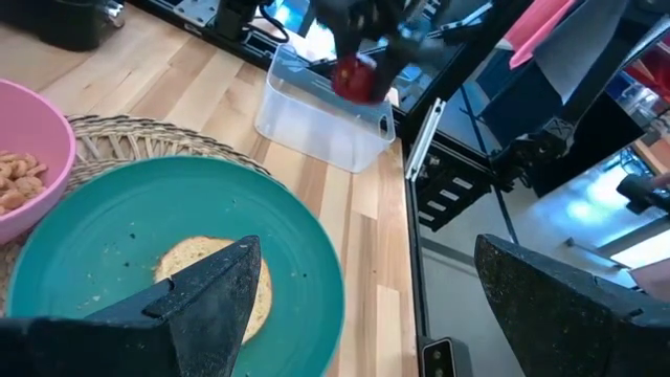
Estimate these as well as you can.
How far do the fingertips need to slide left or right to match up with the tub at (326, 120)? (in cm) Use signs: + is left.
2.8
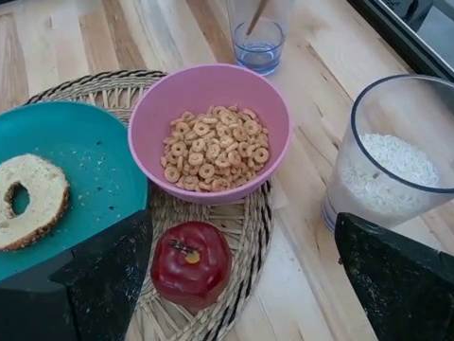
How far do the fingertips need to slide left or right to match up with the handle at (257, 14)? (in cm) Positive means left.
-3.2
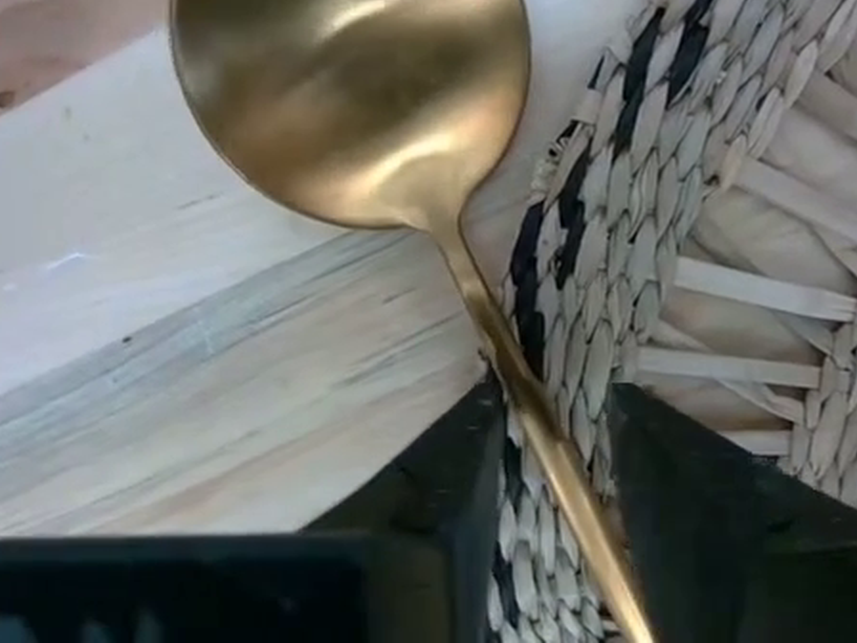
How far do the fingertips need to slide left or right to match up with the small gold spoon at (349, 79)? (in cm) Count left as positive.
3.4
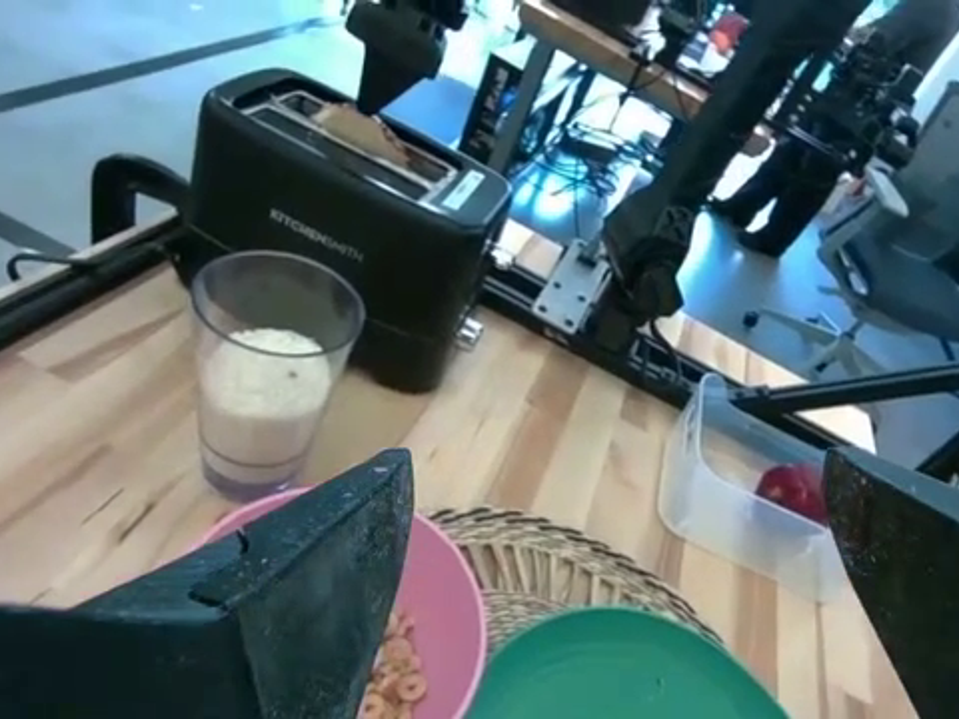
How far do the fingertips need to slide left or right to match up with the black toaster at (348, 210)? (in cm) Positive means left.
15.9
